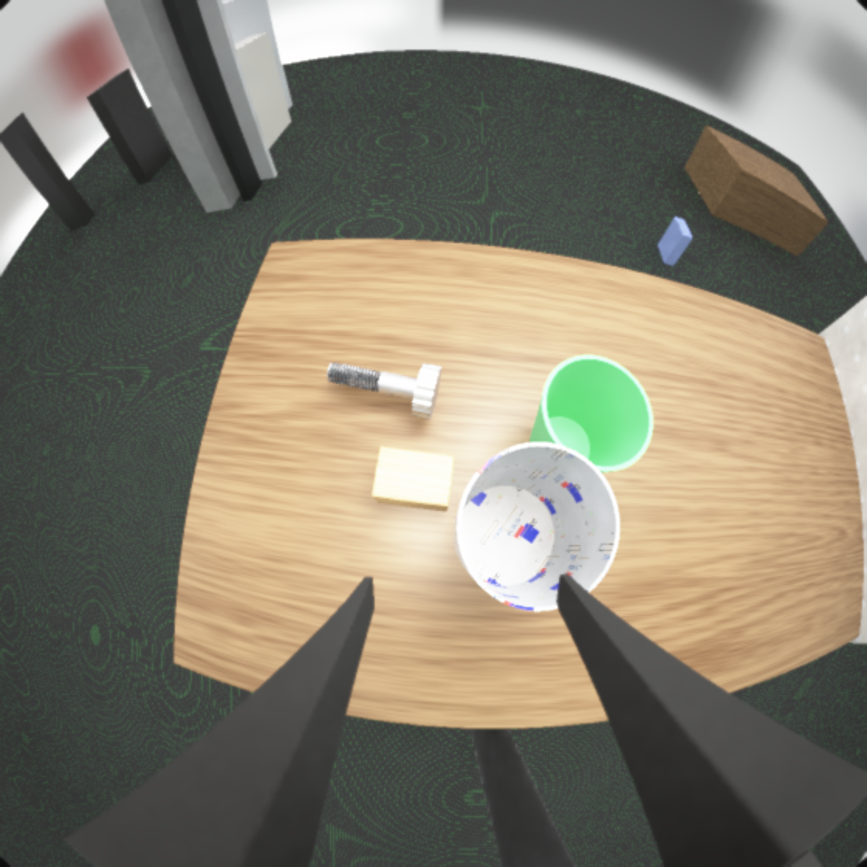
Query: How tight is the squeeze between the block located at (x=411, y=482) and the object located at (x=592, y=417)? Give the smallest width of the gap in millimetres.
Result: 67
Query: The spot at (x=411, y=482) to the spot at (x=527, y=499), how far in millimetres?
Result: 107
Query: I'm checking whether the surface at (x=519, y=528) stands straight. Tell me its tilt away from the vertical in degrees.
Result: 90
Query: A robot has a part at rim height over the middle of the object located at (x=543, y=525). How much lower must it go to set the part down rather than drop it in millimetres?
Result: 114
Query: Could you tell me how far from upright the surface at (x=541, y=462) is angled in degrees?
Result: 1
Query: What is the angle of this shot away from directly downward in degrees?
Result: 18
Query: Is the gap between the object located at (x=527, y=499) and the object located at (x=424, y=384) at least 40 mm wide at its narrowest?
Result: yes
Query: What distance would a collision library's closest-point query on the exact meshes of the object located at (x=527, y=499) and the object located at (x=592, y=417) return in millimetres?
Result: 5
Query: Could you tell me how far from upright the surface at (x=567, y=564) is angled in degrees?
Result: 2
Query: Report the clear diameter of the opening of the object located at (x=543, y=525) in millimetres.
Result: 95
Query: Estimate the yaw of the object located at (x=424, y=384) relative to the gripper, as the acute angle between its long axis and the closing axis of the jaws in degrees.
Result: 13
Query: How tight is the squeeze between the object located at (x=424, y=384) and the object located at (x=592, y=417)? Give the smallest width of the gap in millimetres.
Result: 85
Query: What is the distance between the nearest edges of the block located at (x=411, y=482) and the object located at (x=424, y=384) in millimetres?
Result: 34
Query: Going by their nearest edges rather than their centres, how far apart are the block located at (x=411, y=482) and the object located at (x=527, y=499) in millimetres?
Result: 9
